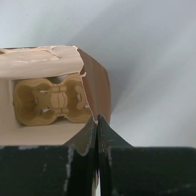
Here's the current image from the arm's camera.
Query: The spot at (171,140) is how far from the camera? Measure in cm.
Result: Approximately 35.4 cm.
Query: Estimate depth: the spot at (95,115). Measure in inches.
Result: Approximately 5.4 in.
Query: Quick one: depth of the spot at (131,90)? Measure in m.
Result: Approximately 0.364 m.
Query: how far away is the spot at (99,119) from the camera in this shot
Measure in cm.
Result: Approximately 12.6 cm.
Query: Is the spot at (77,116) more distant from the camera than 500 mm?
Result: No.
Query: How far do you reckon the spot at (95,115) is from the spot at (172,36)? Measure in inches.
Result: Approximately 12.0 in.
